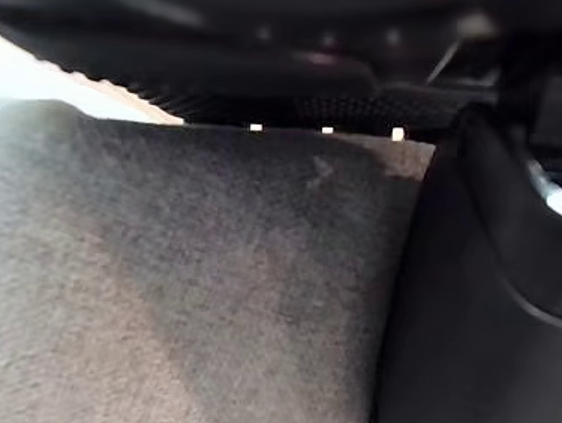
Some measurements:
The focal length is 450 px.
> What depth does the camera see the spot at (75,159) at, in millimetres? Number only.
65
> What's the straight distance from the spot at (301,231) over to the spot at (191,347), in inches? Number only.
0.9
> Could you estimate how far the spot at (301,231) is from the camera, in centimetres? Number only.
6.3
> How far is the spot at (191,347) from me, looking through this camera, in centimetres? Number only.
6.2
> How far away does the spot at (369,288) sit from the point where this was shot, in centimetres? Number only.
6.4
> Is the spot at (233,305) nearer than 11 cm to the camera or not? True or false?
True.
